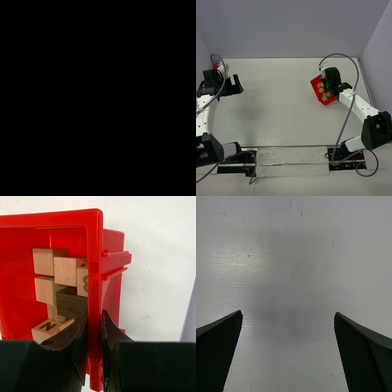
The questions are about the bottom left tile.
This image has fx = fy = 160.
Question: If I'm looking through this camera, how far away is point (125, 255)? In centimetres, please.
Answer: ~16.2 centimetres

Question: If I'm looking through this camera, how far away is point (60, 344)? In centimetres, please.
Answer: ~7.1 centimetres

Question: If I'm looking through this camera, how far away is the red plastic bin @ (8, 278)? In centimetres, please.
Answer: ~16.6 centimetres

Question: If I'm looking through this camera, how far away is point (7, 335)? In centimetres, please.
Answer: ~17.6 centimetres

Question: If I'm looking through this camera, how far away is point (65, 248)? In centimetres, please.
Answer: ~19.3 centimetres

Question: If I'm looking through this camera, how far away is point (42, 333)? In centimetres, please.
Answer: ~19.1 centimetres

